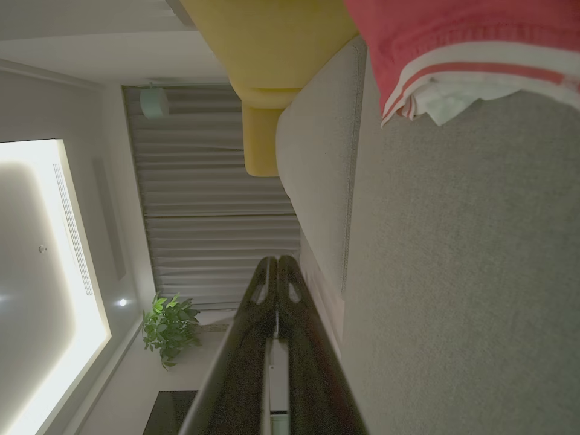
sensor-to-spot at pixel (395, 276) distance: 264 mm
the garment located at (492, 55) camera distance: 121 mm
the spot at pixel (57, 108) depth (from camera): 2652 mm
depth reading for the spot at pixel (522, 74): 113 mm
